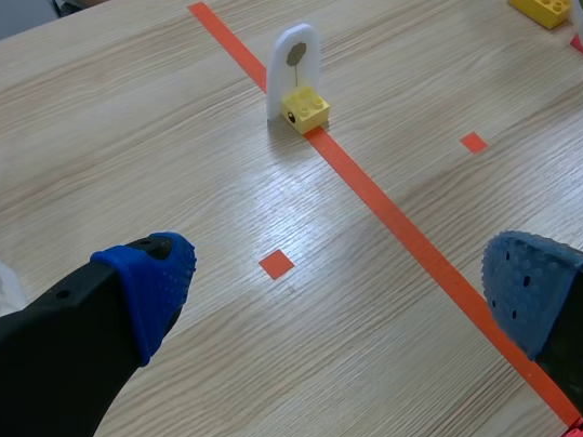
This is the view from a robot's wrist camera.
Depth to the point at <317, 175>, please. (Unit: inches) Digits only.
14.4
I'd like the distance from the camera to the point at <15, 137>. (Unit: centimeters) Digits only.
39.2
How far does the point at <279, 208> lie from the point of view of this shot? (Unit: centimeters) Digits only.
35.2
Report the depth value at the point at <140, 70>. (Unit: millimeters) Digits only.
431
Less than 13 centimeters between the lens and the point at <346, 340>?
nope
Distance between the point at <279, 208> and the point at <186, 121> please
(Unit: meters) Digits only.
0.127
